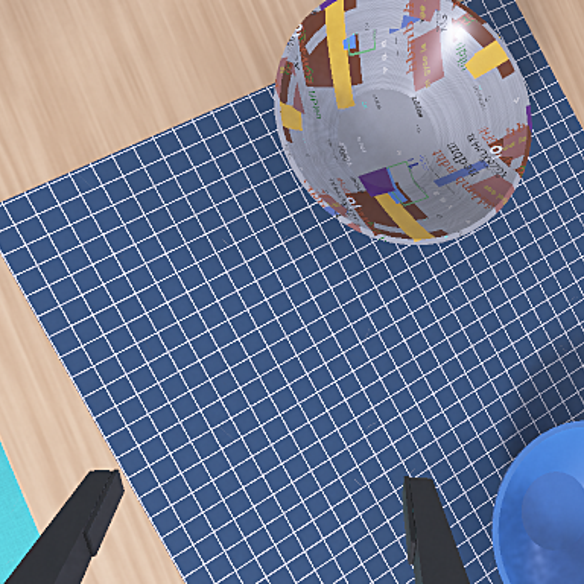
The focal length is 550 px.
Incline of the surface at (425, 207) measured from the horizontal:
43°
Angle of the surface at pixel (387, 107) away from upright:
90°
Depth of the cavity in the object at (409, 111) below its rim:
5 centimeters
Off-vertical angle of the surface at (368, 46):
47°
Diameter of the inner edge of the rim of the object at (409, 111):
16 centimeters
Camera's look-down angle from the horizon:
81°
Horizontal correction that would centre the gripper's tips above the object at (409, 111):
20 centimeters
